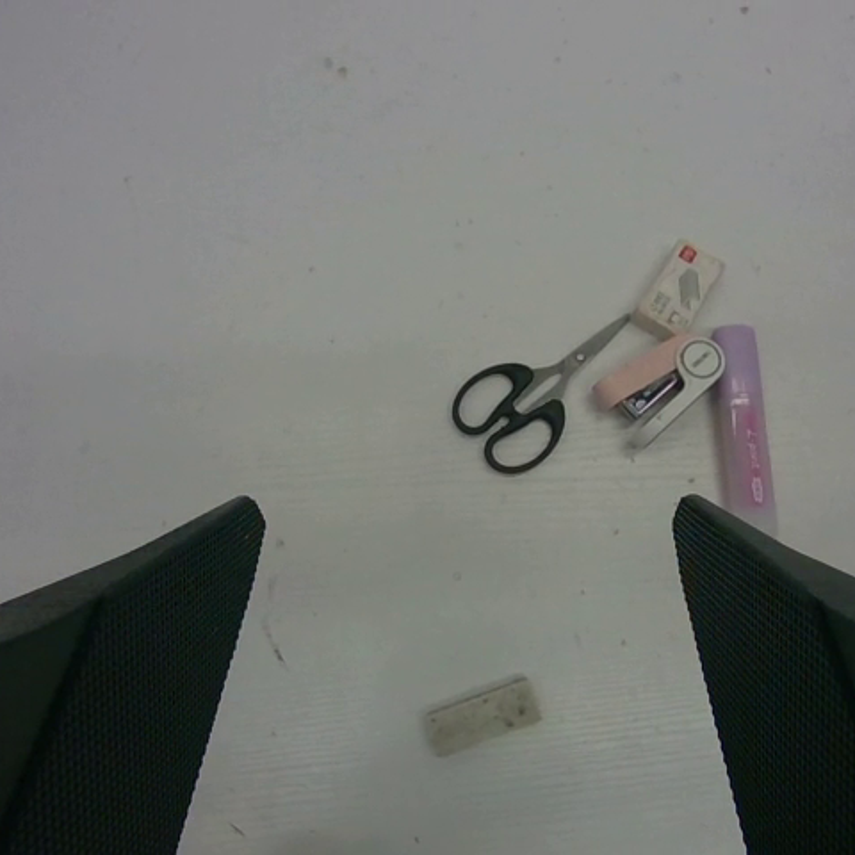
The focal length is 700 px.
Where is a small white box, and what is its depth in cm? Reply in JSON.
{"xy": [674, 298], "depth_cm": 38.1}
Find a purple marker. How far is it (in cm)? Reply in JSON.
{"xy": [749, 494], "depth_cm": 36.2}
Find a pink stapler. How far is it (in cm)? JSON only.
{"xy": [661, 382], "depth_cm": 36.4}
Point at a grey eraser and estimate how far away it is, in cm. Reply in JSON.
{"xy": [499, 708], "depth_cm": 33.6}
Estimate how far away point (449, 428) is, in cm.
37.5
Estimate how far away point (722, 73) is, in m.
0.432
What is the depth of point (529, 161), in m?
0.413
